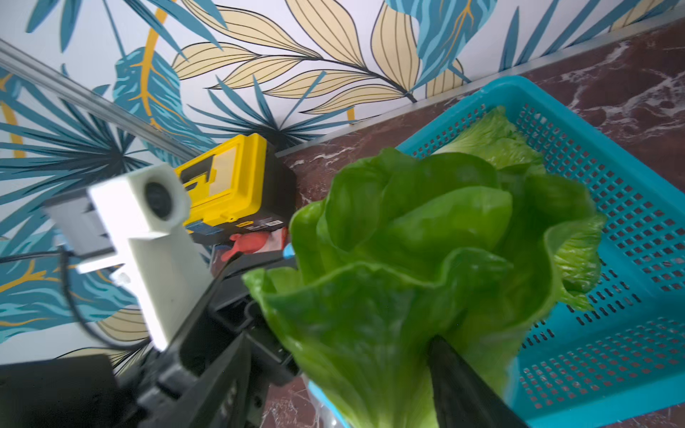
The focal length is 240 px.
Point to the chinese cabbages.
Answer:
(407,259)

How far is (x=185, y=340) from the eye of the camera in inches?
4.37

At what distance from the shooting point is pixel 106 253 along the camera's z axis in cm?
11.8

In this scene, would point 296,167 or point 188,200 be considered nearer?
point 188,200

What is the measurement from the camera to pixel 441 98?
0.53 meters

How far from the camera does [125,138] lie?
636 millimetres

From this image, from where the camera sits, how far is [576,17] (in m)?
0.40

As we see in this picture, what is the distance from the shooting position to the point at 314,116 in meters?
0.62

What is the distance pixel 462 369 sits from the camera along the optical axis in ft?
0.24

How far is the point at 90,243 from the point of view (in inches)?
4.51

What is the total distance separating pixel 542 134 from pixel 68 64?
0.89 m

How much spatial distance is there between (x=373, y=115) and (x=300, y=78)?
0.20 meters

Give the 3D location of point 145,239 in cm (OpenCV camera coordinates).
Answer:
(-9.6, 1.4, 12.1)

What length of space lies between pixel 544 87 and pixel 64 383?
0.65m

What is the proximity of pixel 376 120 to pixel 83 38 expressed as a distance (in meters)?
0.60

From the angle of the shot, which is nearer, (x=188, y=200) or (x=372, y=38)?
(x=188, y=200)

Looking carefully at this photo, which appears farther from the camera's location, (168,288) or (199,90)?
(199,90)

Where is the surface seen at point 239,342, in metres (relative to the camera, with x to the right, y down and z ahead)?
(-0.036, 0.045, 0.088)
